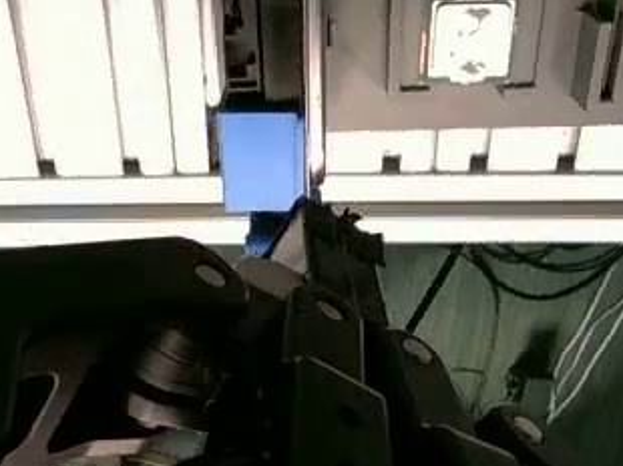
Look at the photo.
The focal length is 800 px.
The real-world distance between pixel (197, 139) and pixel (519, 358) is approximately 120.1 cm.
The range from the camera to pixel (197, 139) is 36.5 cm.
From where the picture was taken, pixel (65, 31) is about 34.2 cm away.
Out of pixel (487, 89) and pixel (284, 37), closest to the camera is pixel (284, 37).
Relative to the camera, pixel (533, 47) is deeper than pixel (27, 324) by 24.8 cm.
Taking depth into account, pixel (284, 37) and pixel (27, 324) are 12.0 cm apart.
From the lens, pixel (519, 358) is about 145.3 cm away.
